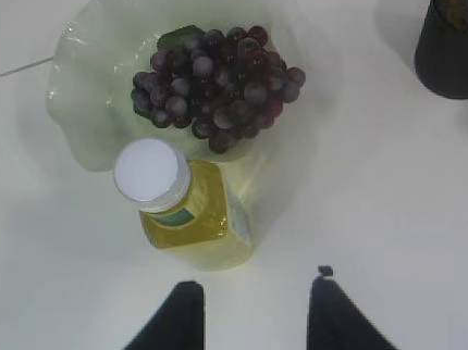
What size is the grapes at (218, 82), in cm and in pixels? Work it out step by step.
Actual span ~ 11.4 cm
Edge pixels: (186, 129), (258, 26)
Span in the image = sqrt((258 - 186)**2 + (129 - 26)**2) = 126 px
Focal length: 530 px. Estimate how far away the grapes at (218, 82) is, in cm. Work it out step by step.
Depth = focal length * actual span / span in the image = 530 * 11.4 / 126 = 48.0 cm
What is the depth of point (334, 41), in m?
0.53
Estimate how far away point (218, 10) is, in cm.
52.3
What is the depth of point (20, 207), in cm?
53.4
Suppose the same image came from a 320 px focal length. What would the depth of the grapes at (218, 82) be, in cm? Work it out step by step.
Depth = focal length * actual span / span in the image = 320 * 11.4 / 126 = 29.0 cm
